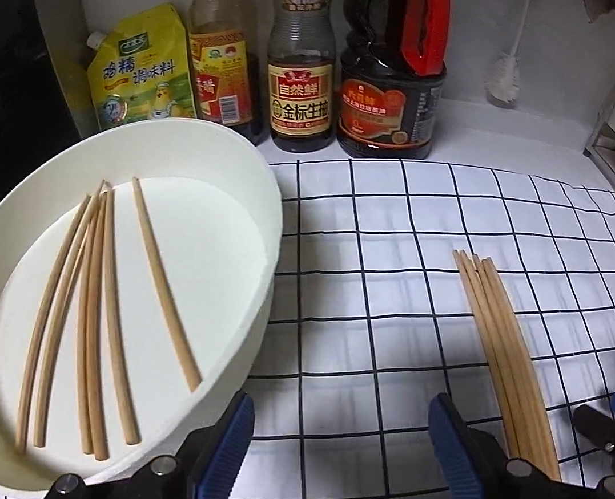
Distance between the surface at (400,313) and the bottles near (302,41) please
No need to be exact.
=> 25 centimeters
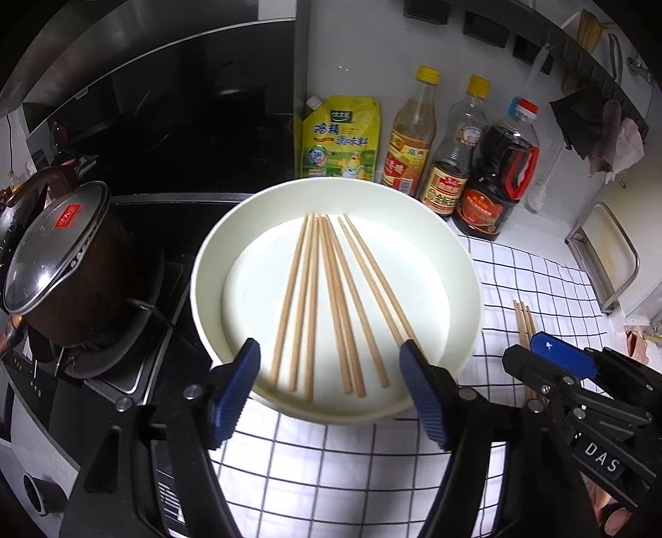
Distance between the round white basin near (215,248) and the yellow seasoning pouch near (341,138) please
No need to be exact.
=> 27 centimeters
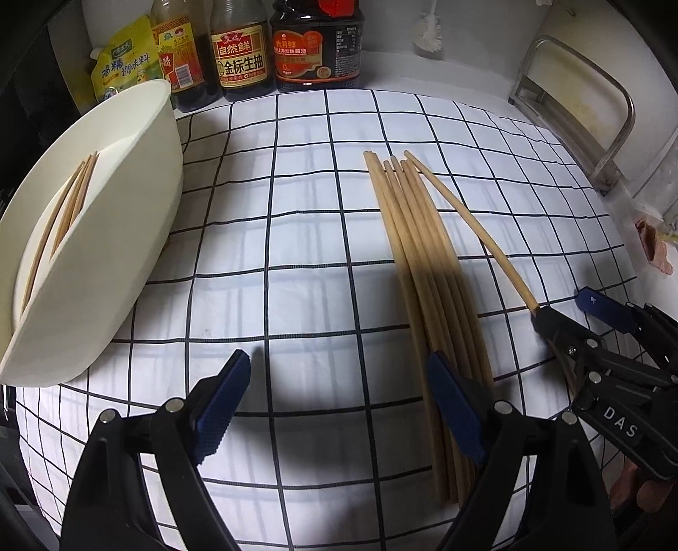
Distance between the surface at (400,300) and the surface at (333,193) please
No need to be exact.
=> 8 centimeters
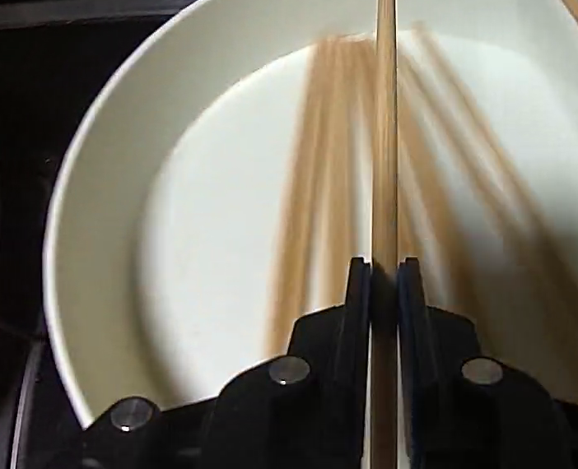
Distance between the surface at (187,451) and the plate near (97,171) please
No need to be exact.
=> 16 centimeters
